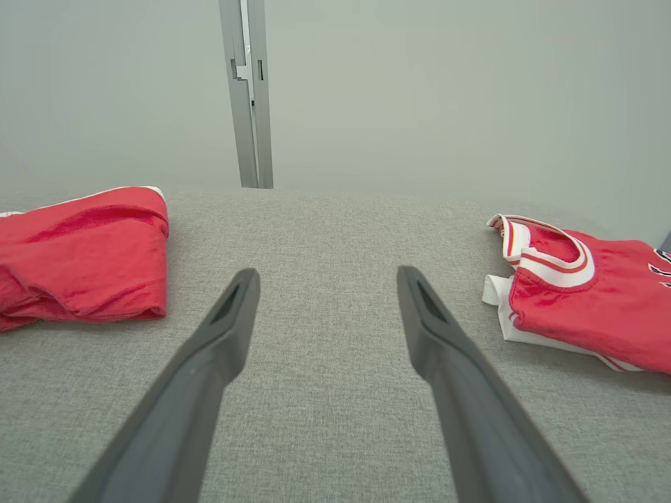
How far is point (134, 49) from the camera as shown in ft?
2.107

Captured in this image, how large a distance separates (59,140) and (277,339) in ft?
2.797

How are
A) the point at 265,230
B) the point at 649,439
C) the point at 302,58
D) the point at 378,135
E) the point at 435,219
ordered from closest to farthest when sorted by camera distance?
the point at 649,439 < the point at 265,230 < the point at 435,219 < the point at 302,58 < the point at 378,135

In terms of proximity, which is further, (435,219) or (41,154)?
(41,154)

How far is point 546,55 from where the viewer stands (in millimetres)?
637

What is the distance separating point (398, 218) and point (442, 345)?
33.4 cm

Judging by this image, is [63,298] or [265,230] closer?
[63,298]

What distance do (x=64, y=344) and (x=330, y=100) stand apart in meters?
0.618

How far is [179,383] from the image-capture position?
67 millimetres

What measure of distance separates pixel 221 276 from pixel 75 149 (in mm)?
744

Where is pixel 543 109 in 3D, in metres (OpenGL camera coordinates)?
(0.405, 0.278, -0.686)

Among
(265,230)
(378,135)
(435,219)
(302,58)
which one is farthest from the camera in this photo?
(378,135)

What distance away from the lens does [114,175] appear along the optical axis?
0.790 metres

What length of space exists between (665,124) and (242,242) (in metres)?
0.860

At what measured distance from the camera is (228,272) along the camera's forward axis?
29.5 cm

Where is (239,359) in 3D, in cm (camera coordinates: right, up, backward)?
(-2.4, -2.7, -8.4)

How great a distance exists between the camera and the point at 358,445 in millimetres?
190

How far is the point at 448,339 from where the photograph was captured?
0.080 meters

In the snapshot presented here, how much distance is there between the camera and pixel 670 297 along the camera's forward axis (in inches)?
10.90

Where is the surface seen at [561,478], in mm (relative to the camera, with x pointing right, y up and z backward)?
(35, -35, -55)

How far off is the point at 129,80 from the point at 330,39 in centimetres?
41.8

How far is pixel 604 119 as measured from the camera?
2.273 ft
